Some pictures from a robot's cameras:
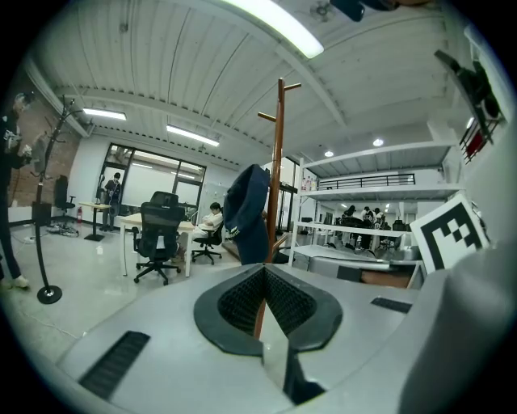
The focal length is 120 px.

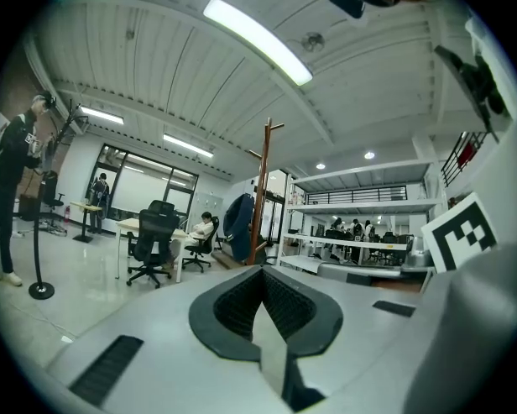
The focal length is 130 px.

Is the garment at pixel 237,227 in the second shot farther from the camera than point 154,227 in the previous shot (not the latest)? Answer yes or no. No
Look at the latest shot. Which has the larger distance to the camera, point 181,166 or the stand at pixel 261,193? Point 181,166
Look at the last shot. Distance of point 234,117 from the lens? 2.02 m
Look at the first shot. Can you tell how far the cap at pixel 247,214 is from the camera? 0.29 m
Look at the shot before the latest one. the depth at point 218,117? 2.10 m
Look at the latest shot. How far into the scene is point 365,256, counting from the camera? 3.31 m
